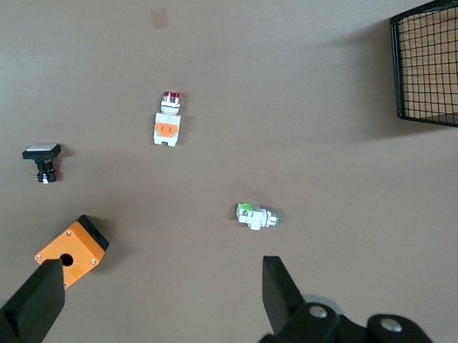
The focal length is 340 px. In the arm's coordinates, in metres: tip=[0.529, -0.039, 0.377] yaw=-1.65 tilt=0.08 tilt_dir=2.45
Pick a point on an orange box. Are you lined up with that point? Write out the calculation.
Orange box: at (71, 249)
Where the gripper would land: (191, 138)
Gap right in the image ≈ -0.184 m
Gap up in the image ≈ -0.158 m
Image right, in the arm's axes = (cos(yaw), sin(yaw)) = (cos(-1.65), sin(-1.65)) = (-0.079, -0.997)
Image up, in the arm's axes = (-sin(yaw), cos(yaw)) = (0.997, -0.079)
Move = gap right × image right + gap up × image up = -0.184 × (-0.079, -0.997) + (-0.158) × (0.997, -0.079) = (-0.143, 0.196) m
New position = tip + move = (0.529, -0.039) + (-0.143, 0.196) = (0.386, 0.157) m
Distance to move = √((-0.143)² + 0.196²) = 0.243 m
Lined up (within 0.02 m)? 0.243 ≥ 0.02, so no
